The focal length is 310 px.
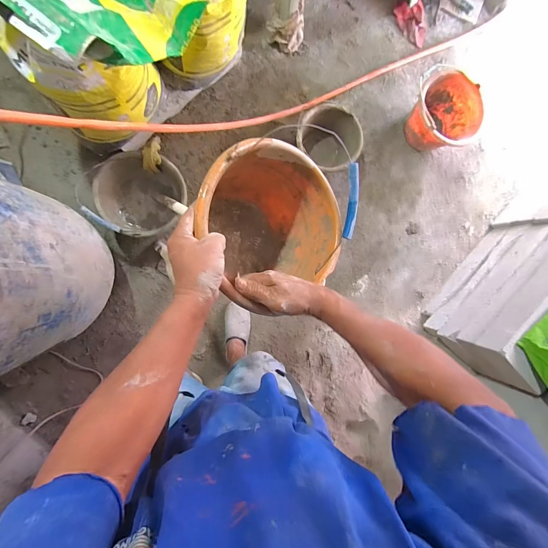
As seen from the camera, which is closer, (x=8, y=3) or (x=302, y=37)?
(x=8, y=3)

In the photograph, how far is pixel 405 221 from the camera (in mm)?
1361

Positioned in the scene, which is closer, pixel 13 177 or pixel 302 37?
pixel 13 177

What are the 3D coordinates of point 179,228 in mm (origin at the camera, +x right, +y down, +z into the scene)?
(-122, -59, 401)

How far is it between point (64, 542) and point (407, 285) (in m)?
1.387

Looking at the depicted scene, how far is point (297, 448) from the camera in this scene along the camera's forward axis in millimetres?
300

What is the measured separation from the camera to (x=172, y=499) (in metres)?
0.267

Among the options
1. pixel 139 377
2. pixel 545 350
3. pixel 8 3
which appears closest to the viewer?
pixel 139 377

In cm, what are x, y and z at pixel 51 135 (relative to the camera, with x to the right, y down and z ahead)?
(-82.3, -51.1, 114.1)

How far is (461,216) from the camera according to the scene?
4.585ft

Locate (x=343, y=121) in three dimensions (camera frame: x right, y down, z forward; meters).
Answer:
(0.260, -0.568, 1.150)

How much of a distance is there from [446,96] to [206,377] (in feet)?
4.951

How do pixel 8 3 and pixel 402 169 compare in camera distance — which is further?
pixel 402 169

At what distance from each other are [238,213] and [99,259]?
513 mm

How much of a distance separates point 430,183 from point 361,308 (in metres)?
0.638

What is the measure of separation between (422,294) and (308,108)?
3.026ft

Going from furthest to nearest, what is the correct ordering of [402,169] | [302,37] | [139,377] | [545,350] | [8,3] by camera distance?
[402,169], [302,37], [545,350], [8,3], [139,377]

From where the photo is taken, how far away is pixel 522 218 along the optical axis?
1.309 m

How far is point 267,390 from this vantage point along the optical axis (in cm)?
51.5

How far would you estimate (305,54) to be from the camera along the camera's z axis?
49.34 inches

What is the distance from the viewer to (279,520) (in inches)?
8.94

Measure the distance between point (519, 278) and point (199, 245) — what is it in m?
1.169

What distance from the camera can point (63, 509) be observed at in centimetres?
24.1
